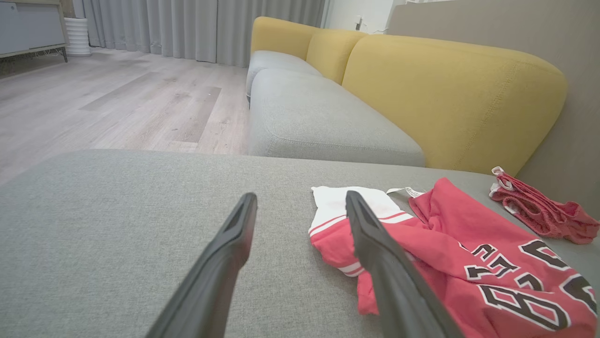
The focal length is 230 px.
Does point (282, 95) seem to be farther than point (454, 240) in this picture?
Yes

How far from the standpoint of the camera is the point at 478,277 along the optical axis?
196 millimetres

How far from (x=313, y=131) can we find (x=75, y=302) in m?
0.60

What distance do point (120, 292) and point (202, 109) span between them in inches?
65.14

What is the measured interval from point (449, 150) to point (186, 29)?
3.62 meters

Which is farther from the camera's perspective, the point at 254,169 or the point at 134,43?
the point at 134,43

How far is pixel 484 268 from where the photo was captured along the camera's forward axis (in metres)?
0.20

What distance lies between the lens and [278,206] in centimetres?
31.0

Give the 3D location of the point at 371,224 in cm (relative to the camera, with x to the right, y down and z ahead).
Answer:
(2.6, 1.6, 8.2)

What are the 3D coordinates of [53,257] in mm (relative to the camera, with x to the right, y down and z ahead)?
(-230, 73, 201)

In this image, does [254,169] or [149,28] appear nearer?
[254,169]

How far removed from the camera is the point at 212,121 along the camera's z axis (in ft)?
4.85

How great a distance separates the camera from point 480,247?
9.73 inches

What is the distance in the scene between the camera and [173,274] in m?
0.21

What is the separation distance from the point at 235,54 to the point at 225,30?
0.31 m

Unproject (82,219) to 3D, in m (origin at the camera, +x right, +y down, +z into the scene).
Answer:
(-0.240, 0.045, 0.243)

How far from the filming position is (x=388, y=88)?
3.493 feet

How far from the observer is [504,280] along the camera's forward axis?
0.19 meters

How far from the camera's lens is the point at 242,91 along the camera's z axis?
223.4 cm

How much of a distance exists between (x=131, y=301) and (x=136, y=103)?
1.75 metres

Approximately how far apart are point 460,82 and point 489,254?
27.30 inches

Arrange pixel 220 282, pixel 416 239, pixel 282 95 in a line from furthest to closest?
pixel 282 95
pixel 416 239
pixel 220 282

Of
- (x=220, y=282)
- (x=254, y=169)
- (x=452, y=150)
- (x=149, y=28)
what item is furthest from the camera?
(x=149, y=28)
